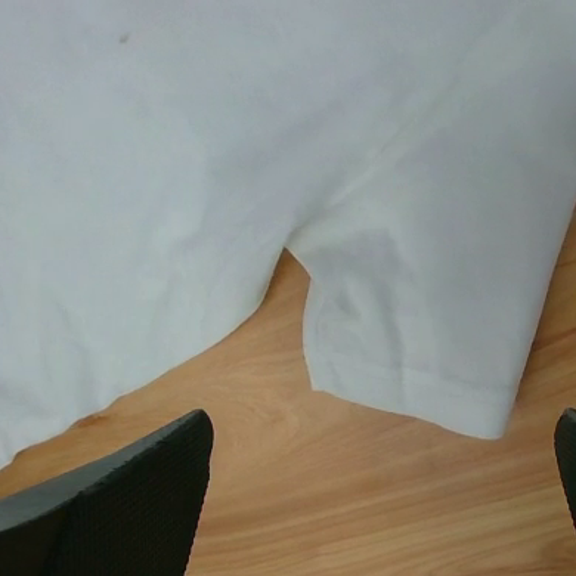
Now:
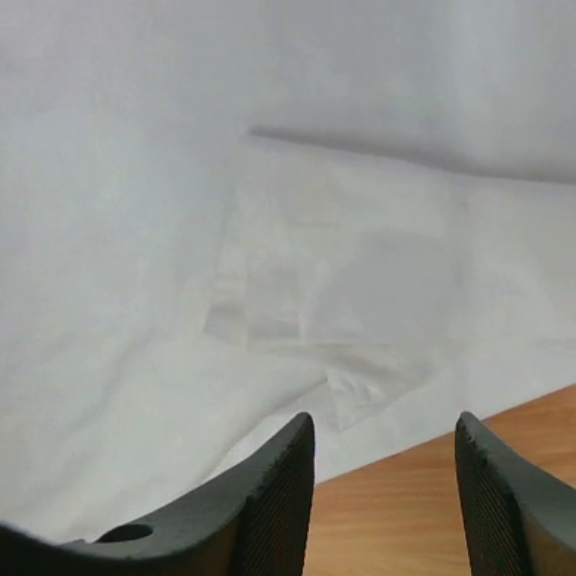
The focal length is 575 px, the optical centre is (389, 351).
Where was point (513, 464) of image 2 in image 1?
on the gripper
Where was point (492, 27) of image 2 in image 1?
out of view
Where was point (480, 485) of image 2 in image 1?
on the gripper
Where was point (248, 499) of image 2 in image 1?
on the gripper
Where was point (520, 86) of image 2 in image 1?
out of view
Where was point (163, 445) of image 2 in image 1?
[5, 308]
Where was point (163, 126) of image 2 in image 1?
out of view
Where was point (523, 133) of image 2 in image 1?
out of view
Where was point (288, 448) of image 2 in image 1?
on the gripper
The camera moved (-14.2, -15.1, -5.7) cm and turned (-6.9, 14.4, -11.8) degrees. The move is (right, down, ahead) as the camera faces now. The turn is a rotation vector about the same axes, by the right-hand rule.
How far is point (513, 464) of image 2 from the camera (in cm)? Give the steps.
In image 1: it moves with the camera, so can't triangulate
Estimated depth: about 10.7 cm
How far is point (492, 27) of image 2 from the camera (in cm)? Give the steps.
In image 1: out of view, so can't triangulate
Estimated depth: about 21.0 cm
